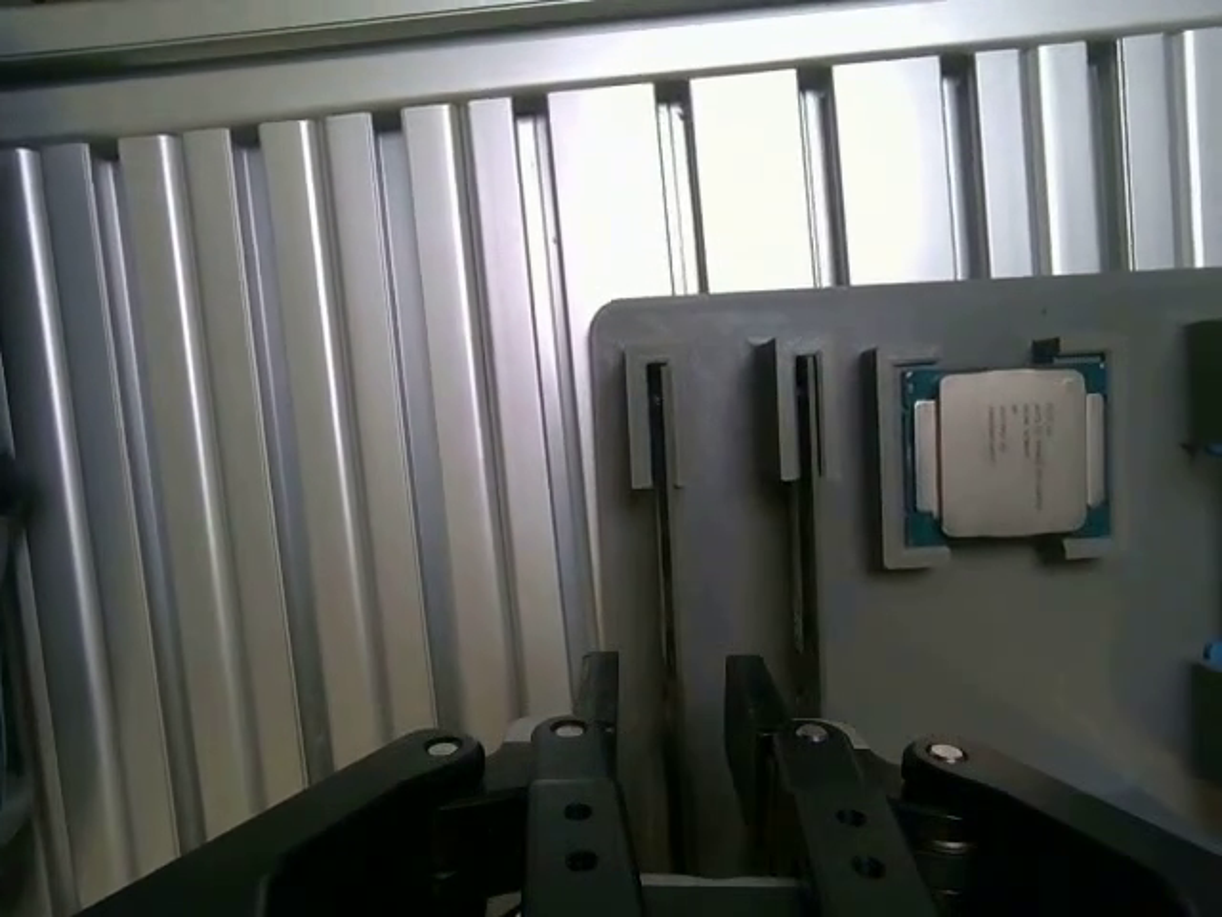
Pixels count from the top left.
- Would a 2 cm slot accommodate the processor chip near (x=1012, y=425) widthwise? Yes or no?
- no
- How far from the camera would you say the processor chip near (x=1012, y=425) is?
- Roughly 19.0 cm from the viewpoint.
